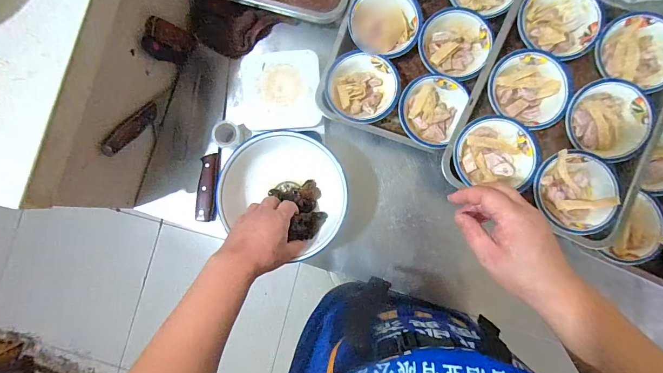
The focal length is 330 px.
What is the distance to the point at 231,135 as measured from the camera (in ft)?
1.874

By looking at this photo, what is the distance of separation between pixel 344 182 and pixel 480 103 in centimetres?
27.0

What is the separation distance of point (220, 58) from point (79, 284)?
1.463 meters

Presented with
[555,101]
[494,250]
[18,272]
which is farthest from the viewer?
[18,272]

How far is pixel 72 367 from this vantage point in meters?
1.232

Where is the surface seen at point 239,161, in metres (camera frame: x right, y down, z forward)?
(-0.156, -0.043, 0.552)

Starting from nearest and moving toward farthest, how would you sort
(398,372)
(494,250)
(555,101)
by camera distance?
(398,372), (494,250), (555,101)

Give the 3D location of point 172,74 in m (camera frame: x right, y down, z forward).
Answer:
(-0.298, -0.210, 0.603)

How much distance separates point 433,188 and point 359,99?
0.210 metres

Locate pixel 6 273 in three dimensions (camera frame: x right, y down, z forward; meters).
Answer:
(-1.421, 0.380, 1.380)

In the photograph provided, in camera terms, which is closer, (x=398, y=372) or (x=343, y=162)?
(x=398, y=372)

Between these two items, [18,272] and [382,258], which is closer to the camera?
[382,258]

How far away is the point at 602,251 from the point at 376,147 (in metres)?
0.398

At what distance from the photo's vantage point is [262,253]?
428mm

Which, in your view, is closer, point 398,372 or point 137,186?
point 398,372

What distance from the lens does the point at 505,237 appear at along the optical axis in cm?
34.5

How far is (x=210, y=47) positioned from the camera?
23.64 inches

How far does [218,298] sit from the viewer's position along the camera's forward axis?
0.377 m

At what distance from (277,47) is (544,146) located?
0.497 meters

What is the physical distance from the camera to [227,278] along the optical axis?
0.391m

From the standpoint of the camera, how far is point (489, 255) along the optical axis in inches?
13.91

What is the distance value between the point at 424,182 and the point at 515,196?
0.800ft

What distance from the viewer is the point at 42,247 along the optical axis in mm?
1440
